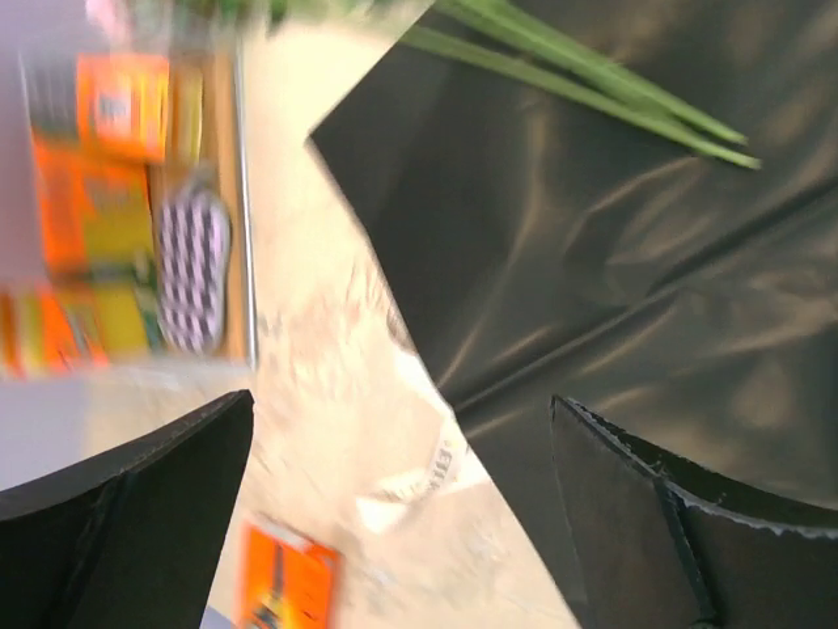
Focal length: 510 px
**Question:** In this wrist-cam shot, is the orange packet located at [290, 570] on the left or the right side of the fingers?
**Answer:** Easy: left.

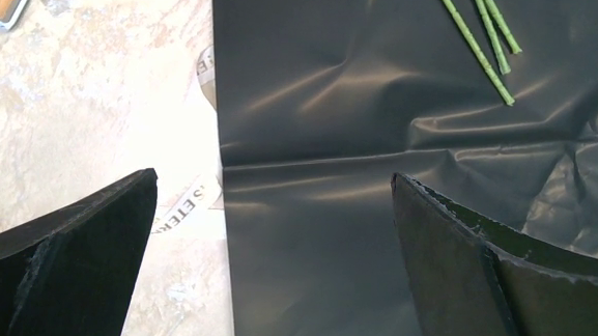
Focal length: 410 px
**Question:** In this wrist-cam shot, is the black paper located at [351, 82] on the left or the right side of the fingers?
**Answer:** Easy: right.

